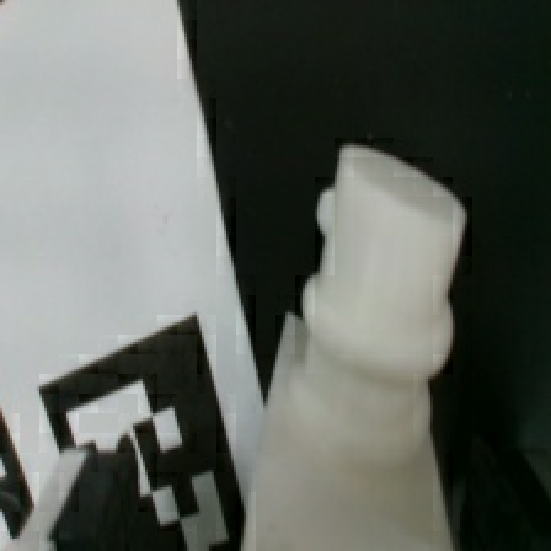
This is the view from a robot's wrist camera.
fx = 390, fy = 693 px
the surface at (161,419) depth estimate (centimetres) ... 10
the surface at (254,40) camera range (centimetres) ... 8
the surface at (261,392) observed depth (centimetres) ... 9
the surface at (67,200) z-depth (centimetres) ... 9
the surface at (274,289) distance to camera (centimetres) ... 9
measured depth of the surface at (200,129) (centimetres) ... 8
